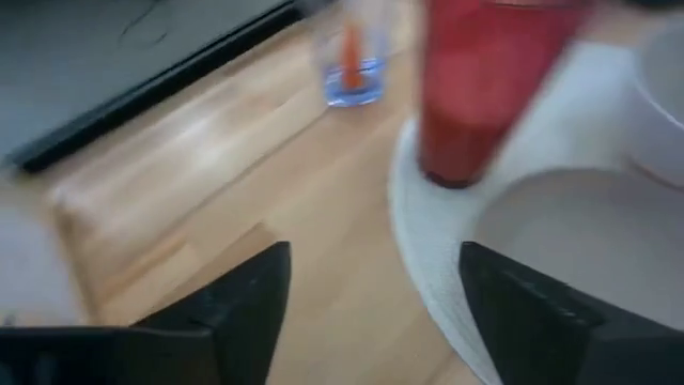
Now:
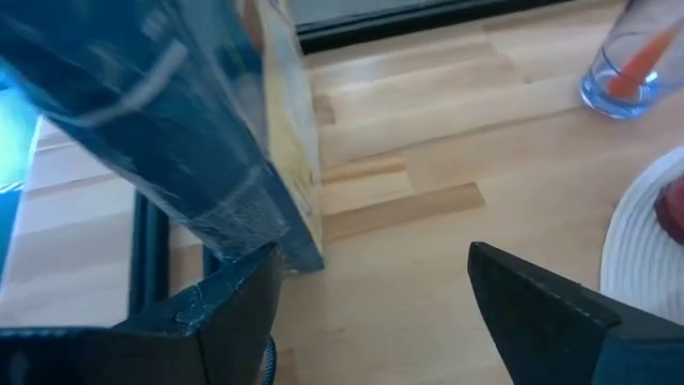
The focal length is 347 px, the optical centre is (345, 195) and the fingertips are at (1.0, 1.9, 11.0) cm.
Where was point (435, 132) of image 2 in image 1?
[207, 190]
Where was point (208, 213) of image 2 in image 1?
out of view
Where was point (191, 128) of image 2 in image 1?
out of view
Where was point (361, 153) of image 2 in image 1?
[133, 249]
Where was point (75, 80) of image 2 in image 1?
out of view
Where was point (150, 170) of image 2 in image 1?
out of view
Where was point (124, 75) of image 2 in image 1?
out of view
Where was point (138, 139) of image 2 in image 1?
out of view
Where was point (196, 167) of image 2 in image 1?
out of view
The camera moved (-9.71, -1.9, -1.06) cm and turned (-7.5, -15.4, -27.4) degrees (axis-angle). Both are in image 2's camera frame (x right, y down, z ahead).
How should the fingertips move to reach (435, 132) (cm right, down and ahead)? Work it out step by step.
In image 1: (207, 190)
Lens distortion: small
Without the rotation = (207, 190) rotated by (7.5, 15.4, 27.4) degrees = (329, 108)
Parallax in x = 329 - 435 = -106 px
Pixels from centre = 329 - 345 = -16 px
Depth = (focal length * move right - pixels from centre * move ahead) / parallax = (347 * (-9.71) - (-16) * (-1.06)) / (-106) = (-3369.37 - 16.96) / (-106) = -3386.33 / (-106) = 31.9 cm
Right of the camera = (x - centre x) * depth / focal length = (435 - 345) * 31.9 / 347 = 8.3 cm
Down from the camera = (y - centre y) * depth / focal length = (132 - 195) * 31.9 / 347 = -5.8 cm
Offset = (right, down, depth) - fingertips = (8.3, -5.8, 31.9) - (1.0, 1.9, 11.0) = (7.3, -7.7, 20.9) cm
Would the fingertips close on that exact spot? no
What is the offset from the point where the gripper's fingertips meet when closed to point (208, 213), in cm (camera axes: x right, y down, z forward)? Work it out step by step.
In image 1: out of view, so can't triangulate
Estimated depth ~ 15.8 cm
Right of the camera = (x - centre x) * depth / focal length = (208 - 345) * 15.8 / 347 = -6.2 cm
Down from the camera = (y - centre y) * depth / focal length = (213 - 195) * 15.8 / 347 = 0.8 cm
Offset = (right, down, depth) - fingertips = (-6.2, 0.8, 15.8) - (1.0, 1.9, 11.0) = (-7.2, -1.1, 4.8) cm
Would the fingertips close on that exact spot? no
